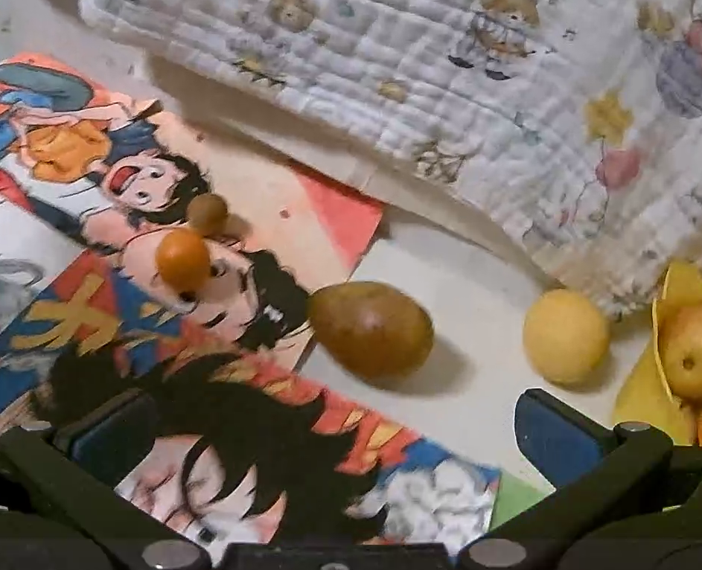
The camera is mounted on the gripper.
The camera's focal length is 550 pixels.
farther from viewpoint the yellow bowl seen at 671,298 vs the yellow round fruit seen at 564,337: the yellow round fruit
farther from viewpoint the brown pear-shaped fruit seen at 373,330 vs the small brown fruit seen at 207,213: the small brown fruit
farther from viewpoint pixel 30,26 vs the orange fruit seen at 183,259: pixel 30,26
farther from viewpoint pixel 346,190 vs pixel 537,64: pixel 346,190
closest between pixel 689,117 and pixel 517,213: pixel 689,117
